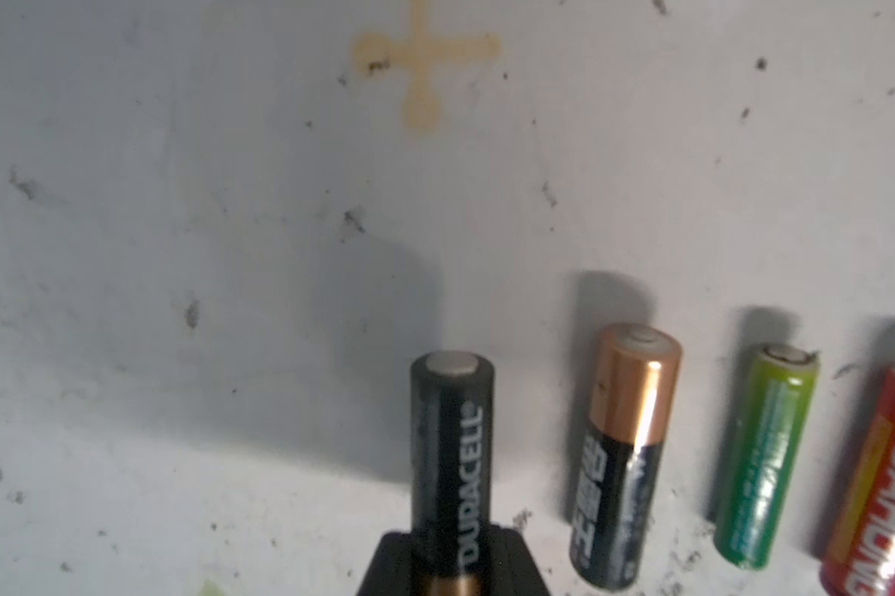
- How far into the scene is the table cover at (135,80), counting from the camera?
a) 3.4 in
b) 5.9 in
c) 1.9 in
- a
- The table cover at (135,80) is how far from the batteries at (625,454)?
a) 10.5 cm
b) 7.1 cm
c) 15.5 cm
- a
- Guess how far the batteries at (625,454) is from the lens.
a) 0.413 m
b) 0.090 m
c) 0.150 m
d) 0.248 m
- b
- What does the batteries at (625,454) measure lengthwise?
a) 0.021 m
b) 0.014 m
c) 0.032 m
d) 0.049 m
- d
